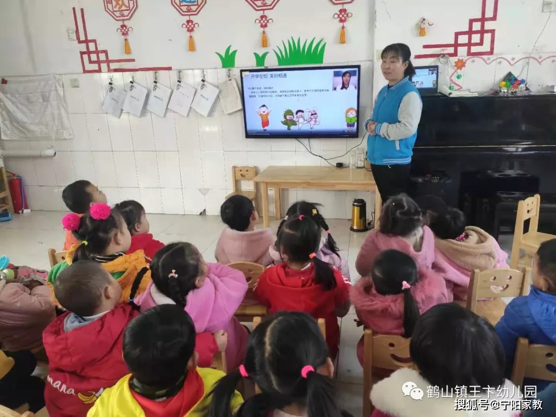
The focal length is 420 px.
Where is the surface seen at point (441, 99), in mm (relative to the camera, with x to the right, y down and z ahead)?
(1262, -845, 3229)

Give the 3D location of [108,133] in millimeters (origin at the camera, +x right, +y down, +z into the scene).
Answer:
(-1786, -789, 4402)

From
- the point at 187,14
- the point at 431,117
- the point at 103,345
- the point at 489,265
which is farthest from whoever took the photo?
the point at 187,14

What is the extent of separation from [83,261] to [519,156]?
10.0ft

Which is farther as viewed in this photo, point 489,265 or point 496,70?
point 496,70

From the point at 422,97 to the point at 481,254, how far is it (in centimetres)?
187

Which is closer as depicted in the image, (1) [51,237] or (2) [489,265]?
(2) [489,265]

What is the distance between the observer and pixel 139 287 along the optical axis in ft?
5.55

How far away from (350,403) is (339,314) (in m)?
0.38

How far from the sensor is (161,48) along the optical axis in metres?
4.00

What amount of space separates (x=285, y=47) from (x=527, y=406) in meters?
3.42

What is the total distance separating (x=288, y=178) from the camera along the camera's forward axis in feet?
12.1

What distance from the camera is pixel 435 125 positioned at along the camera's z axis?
327cm

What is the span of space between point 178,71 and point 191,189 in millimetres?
1185

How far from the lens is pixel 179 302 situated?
141cm

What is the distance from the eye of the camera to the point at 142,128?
430 cm

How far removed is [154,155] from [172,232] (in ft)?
3.04

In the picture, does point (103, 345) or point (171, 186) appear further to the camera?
point (171, 186)

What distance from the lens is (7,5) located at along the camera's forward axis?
421 cm

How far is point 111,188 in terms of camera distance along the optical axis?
4.58 m

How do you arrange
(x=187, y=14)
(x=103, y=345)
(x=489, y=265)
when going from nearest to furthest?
(x=103, y=345)
(x=489, y=265)
(x=187, y=14)

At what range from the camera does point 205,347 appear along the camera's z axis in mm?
1344

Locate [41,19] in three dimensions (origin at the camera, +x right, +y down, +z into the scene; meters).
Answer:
(-2.37, -1.90, 4.20)
